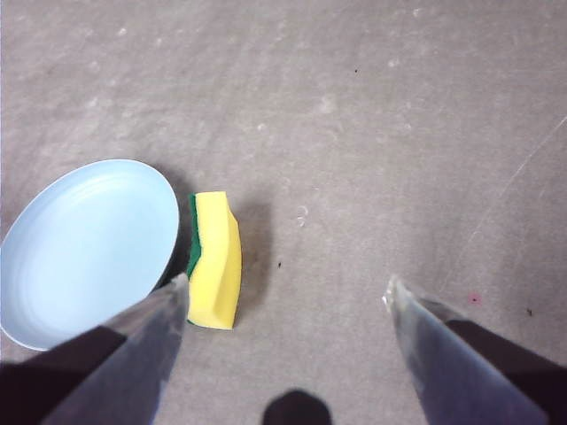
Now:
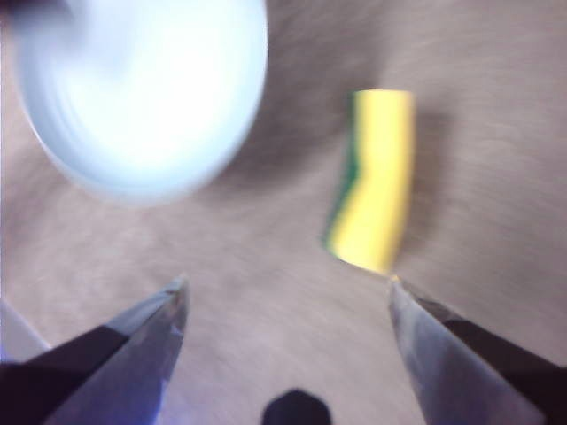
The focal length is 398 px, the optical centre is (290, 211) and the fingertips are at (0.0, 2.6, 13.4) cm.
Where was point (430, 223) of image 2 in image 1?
[262, 283]
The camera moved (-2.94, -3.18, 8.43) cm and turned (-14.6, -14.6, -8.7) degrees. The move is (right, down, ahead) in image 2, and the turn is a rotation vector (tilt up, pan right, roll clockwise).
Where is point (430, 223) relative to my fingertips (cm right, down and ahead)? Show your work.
Match in image 1: (262, 283)
Lens distortion: small
Corrected for the turn = (262, 283) rotated by (14.6, 14.6, 8.7) degrees = (361, 184)
Shift in x = 361 - 430 = -69 px
Pixels from centre = 361 - 290 = 71 px
Depth = (focal length * move right - pixels from centre * move ahead) / shift = (398 * (-2.94) - 71 * 8.43) / (-69) = (-1170.12 - 598.53) / (-69) = -1768.65 / (-69) = 25.6 cm
Right of the camera = (x - centre x) * depth / focal length = (430 - 290) * 25.6 / 398 = 9.0 cm
Down from the camera = (y - centre y) * depth / focal length = (223 - 211) * 25.6 / 398 = 0.8 cm
From the fingertips = (right, down, depth) - fingertips = (9.0, 0.8, 25.6) - (0.0, 2.6, 13.4) = (9.0, -1.8, 12.2) cm
Between the fingers? no
